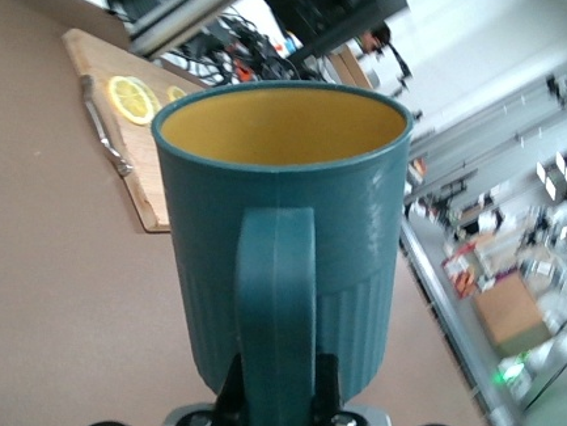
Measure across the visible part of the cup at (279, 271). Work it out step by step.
Real size: about 6.8 cm
Edges: (182, 289), (396, 251)
Size in pixels = sqrt((396 - 182)^2 + (289 - 251)^2) = 217 px
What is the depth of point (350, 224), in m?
0.14
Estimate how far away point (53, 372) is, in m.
0.33
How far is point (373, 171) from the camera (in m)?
0.13
